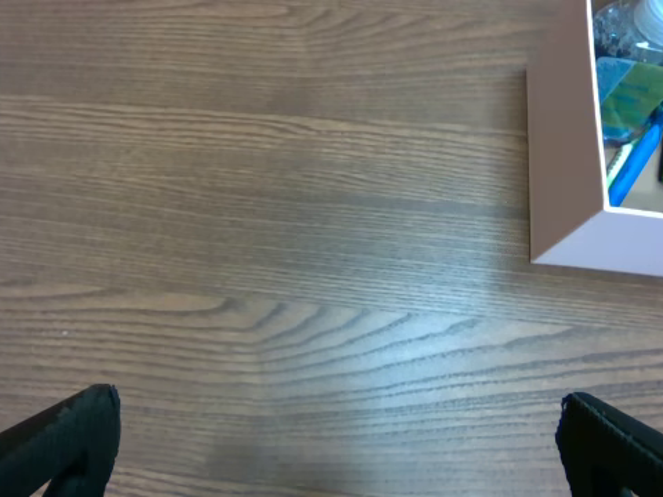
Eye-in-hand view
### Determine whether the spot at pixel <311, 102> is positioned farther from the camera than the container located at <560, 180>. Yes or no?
Yes

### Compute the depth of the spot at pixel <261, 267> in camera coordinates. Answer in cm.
33.9 cm

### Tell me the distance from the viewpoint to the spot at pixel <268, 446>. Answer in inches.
11.8 in

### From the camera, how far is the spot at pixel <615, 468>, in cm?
7.5 cm

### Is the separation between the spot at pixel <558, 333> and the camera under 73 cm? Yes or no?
Yes

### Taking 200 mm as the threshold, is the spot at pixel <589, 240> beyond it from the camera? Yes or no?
Yes

